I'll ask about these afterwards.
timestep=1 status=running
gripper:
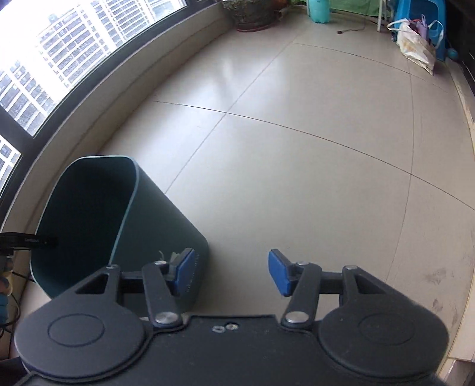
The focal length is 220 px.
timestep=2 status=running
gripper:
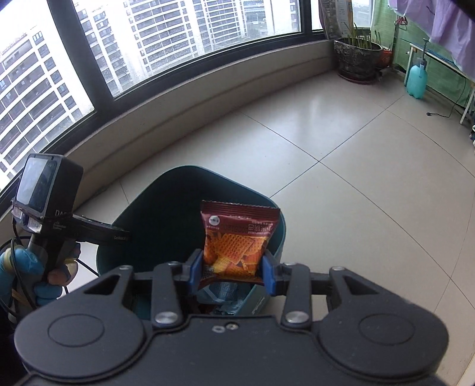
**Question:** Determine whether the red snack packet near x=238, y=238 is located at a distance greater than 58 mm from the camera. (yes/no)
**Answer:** yes

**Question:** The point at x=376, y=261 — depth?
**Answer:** Maybe 472 mm.

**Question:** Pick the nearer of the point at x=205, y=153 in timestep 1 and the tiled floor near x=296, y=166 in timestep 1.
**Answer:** The tiled floor near x=296, y=166 in timestep 1 is nearer.

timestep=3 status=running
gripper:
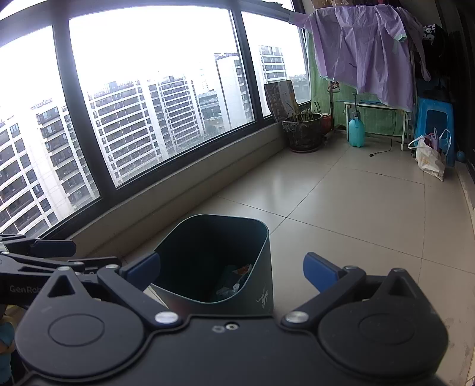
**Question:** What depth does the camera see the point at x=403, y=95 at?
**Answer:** The camera is 1031 mm from the point at x=403, y=95.

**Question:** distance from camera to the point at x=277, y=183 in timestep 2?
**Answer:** Maybe 671 mm.

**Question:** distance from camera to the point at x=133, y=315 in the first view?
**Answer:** Looks like 53 mm.

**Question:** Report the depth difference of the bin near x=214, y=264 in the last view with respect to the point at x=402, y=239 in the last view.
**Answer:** -99 mm.

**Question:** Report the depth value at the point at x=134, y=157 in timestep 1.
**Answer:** About 708 mm from the camera.

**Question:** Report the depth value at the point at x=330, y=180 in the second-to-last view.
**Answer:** The depth is 646 mm.

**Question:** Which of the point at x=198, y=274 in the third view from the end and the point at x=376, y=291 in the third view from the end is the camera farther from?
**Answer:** I think the point at x=198, y=274 in the third view from the end.

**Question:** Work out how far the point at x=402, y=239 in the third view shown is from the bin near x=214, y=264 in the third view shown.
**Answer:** About 706 mm, straight-line.

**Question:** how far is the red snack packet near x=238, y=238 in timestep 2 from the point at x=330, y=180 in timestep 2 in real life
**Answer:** Somewhere around 597 mm.

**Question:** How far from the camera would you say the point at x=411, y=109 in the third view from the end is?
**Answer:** Its depth is about 529 mm.

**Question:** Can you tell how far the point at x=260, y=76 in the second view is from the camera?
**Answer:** Around 949 mm.

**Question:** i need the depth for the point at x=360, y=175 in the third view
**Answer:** Estimated at 1107 mm.

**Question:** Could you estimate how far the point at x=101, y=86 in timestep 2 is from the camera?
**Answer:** 636 mm or so.

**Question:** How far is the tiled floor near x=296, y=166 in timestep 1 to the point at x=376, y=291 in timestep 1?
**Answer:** About 492 mm, straight-line.

